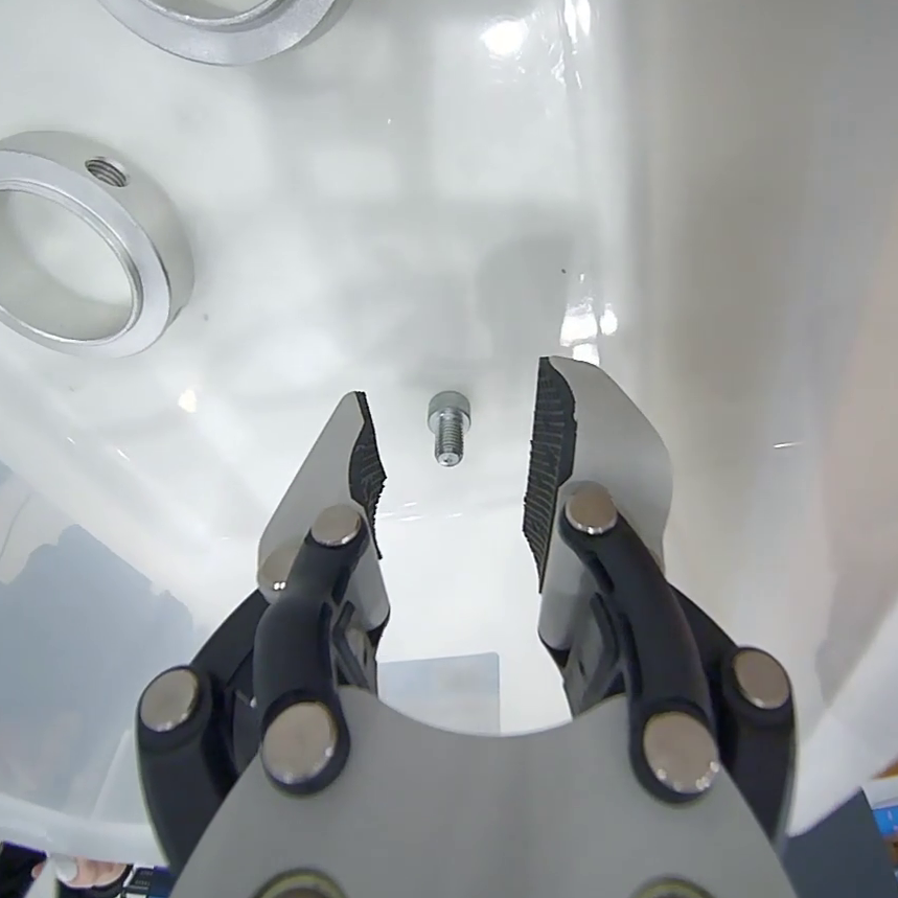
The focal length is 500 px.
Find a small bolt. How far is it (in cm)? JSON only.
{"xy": [447, 432], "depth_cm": 14.4}
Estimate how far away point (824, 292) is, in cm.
12.6
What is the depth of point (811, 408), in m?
0.15
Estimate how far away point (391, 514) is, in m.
0.19
